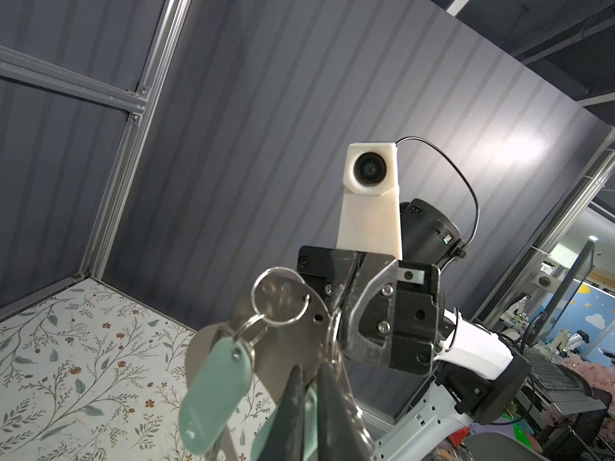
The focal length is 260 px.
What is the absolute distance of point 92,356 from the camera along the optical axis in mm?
536

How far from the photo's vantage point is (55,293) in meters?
0.626

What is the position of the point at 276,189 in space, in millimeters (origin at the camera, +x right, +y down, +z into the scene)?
(-80, -98, 666)

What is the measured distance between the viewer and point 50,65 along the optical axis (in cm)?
41.4

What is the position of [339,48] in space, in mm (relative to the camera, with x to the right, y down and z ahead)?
(74, -384, 582)

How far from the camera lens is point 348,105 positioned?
1.997 ft

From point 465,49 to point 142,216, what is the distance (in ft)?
2.877

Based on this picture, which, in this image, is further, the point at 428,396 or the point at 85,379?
the point at 85,379

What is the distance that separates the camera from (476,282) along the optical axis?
2.284 ft

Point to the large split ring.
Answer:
(280, 295)

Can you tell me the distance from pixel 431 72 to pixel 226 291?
28.69 inches

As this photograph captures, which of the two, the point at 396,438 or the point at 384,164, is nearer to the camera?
the point at 384,164

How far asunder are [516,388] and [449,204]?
39.6 centimetres

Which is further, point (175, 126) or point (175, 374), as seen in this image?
point (175, 126)

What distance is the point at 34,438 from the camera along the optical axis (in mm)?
400

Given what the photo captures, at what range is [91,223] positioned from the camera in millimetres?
678

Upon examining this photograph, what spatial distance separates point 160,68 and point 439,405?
851mm

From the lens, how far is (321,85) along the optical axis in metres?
0.602
